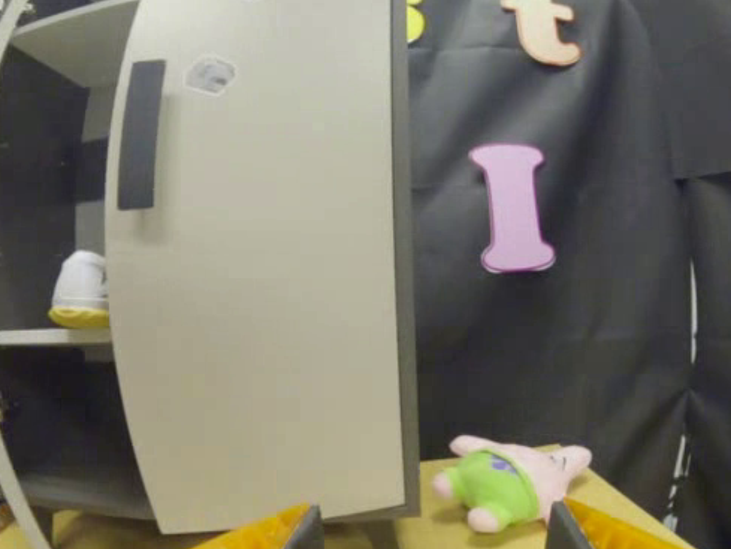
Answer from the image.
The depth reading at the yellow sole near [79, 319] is 400 millimeters.
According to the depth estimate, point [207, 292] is 388 millimeters from the camera.
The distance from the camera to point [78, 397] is 637 millimeters.
